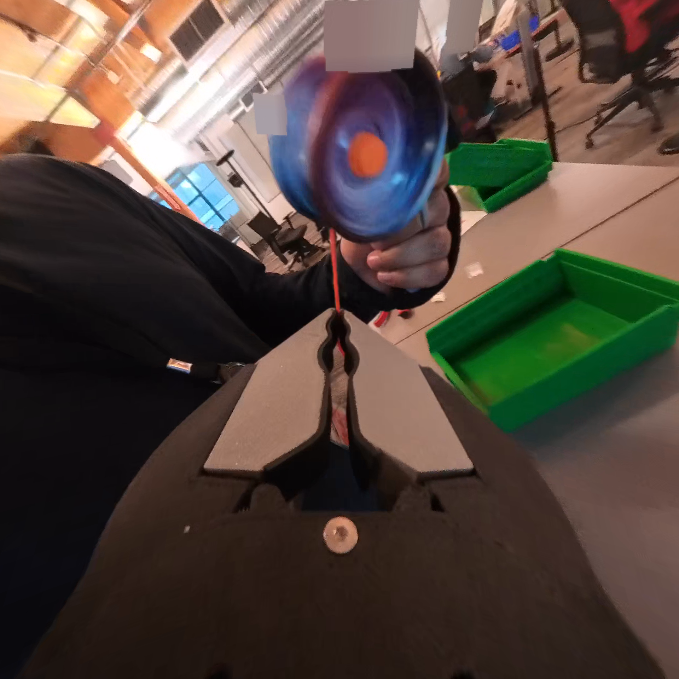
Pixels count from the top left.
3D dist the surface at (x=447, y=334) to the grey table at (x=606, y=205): 50.9 cm
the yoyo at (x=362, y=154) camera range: 10.0 cm
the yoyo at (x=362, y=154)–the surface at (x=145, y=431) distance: 22.9 cm
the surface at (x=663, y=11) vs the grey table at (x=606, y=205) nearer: The grey table at (x=606, y=205)
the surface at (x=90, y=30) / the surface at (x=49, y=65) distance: 57.1 cm
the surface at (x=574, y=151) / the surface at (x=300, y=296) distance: 319.4 cm
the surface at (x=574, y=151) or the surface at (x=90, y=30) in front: The surface at (x=574, y=151)
